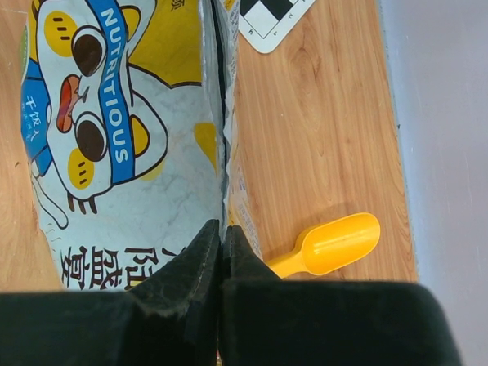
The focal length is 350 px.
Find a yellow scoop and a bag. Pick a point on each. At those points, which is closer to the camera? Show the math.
Yellow scoop: pixel (333, 243), depth ≈ 42.9 cm
Bag: pixel (124, 116), depth ≈ 16.9 cm
Comparison: 16.9 < 42.9
Answer: bag
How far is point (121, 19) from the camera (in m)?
0.167
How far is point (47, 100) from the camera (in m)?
0.205
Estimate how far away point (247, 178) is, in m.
0.438
